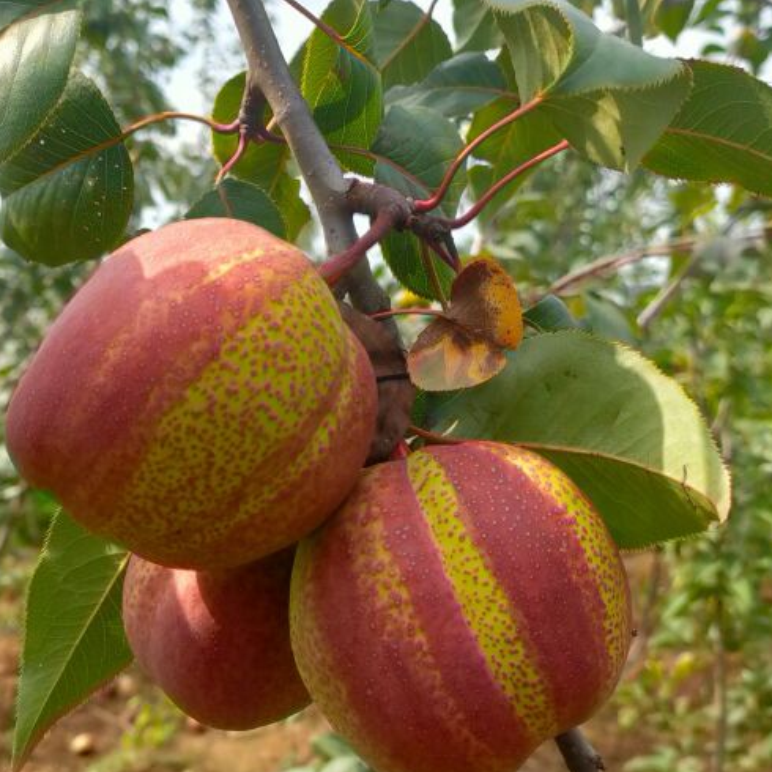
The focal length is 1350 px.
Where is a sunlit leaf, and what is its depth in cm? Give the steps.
Position in the image: (68, 630)
Edges: (19, 769), (90, 533)
Size in pixels = √((90 - 19)² + (769 - 533)²) = 246 px
True size ≈ 6.3 cm
Depth = focal length · true size / size in pixels = 1350 · 6.3 / 246 = 34.6 cm
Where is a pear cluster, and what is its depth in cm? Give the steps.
Position in the image: (308, 525)
Edges: (62, 312), (564, 728)
Size in pixels = √((564 - 62)² + (728 - 312)²) = 652 px
True size ≈ 13.3 cm
Depth = focal length · true size / size in pixels = 1350 · 13.3 / 652 = 27.5 cm
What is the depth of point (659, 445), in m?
0.28
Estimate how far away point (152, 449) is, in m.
0.26
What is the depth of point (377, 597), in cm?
27.2
